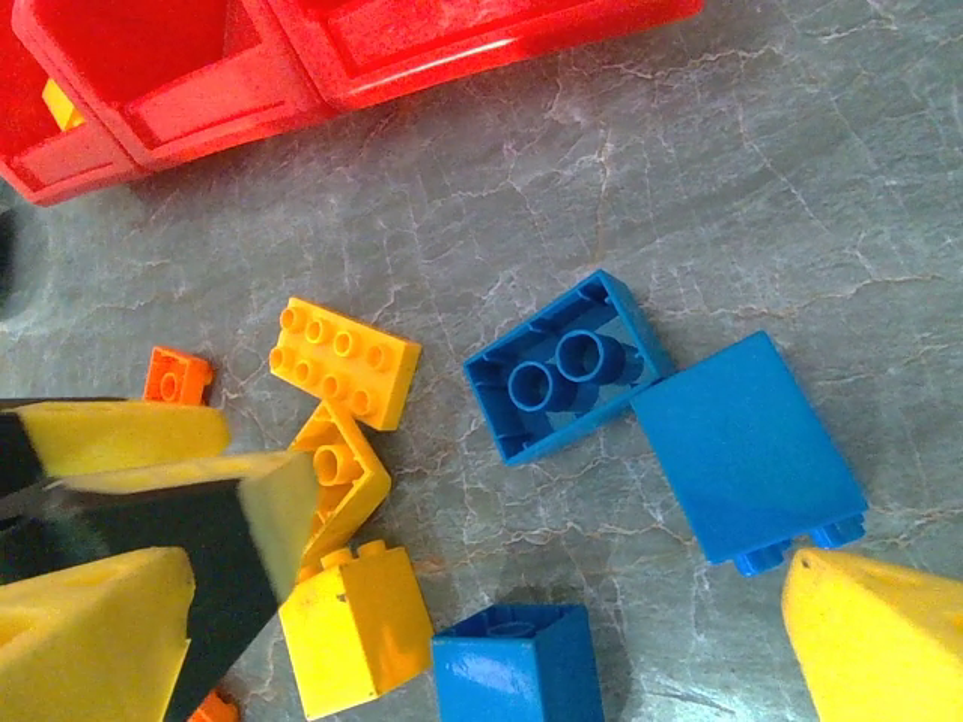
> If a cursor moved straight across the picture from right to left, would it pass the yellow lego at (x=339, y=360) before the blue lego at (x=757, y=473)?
no
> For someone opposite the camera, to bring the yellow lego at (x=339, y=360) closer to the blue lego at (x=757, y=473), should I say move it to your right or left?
left
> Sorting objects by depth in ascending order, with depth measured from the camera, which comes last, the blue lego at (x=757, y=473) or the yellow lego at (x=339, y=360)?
the yellow lego
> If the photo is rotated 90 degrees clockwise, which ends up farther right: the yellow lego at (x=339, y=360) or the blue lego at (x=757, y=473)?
the yellow lego
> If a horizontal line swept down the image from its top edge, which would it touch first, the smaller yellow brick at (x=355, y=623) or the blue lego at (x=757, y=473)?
the blue lego
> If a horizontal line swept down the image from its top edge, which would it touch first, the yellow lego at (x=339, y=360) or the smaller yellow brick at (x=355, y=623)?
the yellow lego
